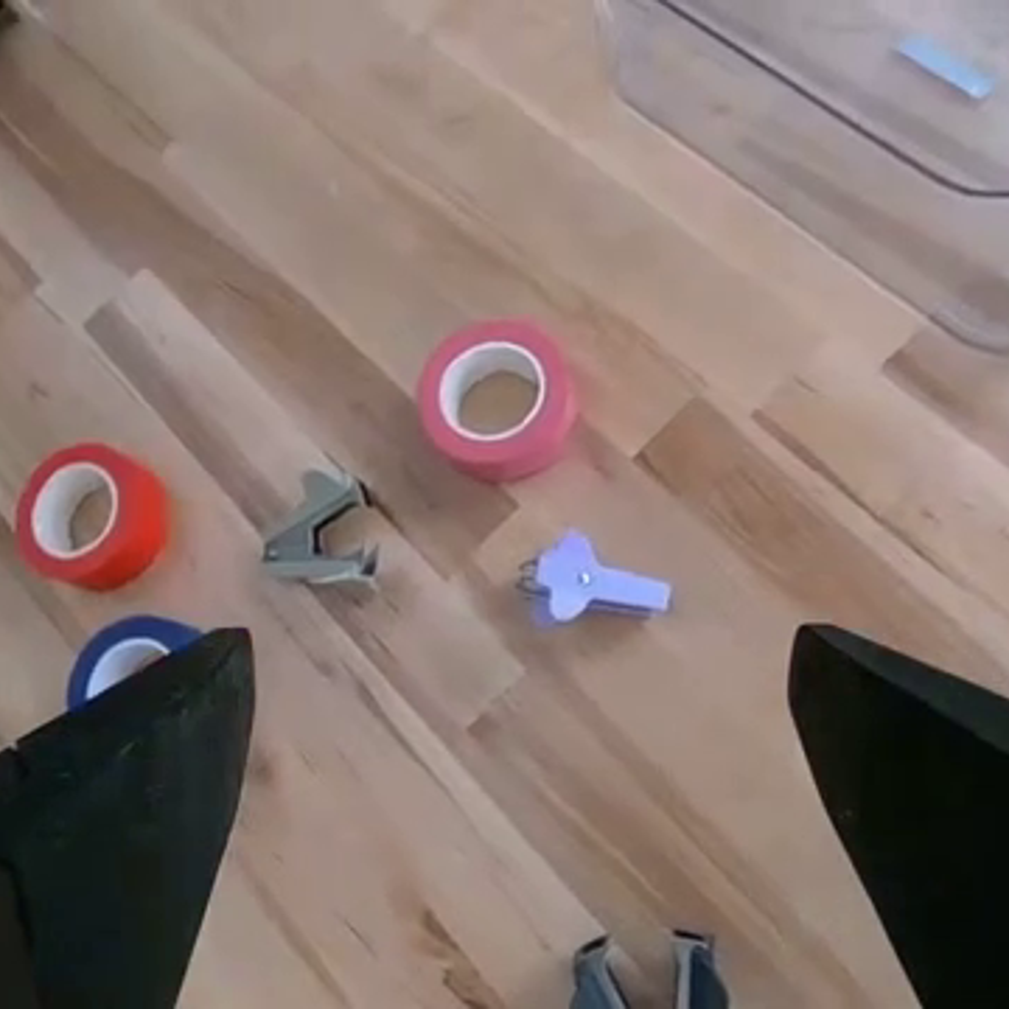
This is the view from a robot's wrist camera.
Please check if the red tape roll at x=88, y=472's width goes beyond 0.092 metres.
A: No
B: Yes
A
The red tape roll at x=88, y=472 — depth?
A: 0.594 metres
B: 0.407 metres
B
